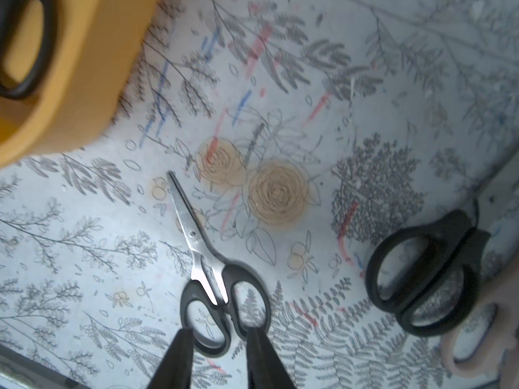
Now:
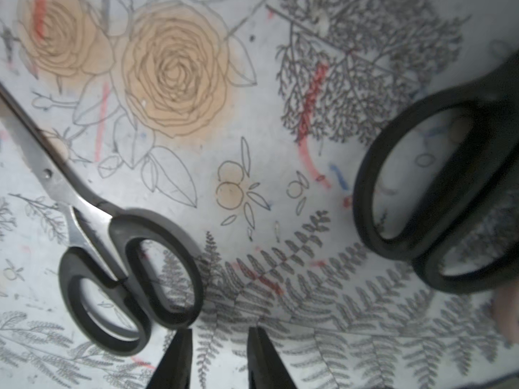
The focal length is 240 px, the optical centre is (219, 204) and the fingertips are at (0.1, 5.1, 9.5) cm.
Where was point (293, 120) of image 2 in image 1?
[337, 227]
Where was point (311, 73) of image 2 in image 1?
[349, 205]
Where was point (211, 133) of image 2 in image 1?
[291, 226]
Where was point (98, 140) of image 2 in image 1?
[225, 219]
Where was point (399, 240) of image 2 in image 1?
[389, 301]
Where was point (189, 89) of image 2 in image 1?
[283, 201]
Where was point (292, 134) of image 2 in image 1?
[335, 233]
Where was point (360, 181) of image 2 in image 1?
[371, 266]
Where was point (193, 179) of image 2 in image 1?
[275, 249]
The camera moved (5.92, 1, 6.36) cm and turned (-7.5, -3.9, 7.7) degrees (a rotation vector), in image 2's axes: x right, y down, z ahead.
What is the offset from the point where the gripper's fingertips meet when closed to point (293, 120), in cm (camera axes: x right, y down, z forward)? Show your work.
Match in image 1: (337, 227)
Lens distortion: small
Without the rotation = (337, 227) rotated by (7.5, 3.9, -7.7) degrees = (358, 178)
Parallax in x = 358 - 293 = 65 px
Pixels from centre = 358 - 219 = 139 px
Depth = (focal length · move right - pixels from centre · move ahead) / parallax = (240 · 5.92 - 139 · 6.36) / 65 = (1420.8 - 884.04) / 65 = 536.76 / 65 = 8.3 cm
Right of the camera ≈ 2.6 cm
Down from the camera ≈ -2.7 cm
From the fingertips = (right, down, depth) - fingertips = (2.6, -2.7, 8.3) - (0.1, 5.1, 9.5) = (2.5, -7.8, -1.2) cm
Between the fingers? no
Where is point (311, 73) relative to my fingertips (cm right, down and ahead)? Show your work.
Match in image 1: (349, 205)
Lens distortion: small, but non-square pixels can throw off triangulation
Depth by eye ≈ 7.9 cm
Right of the camera ≈ 3.0 cm
Down from the camera ≈ -4.0 cm
From the fingertips = (right, down, depth) - fingertips = (3.0, -4.0, 7.9) - (0.1, 5.1, 9.5) = (2.9, -9.1, -1.6) cm
Between the fingers? no
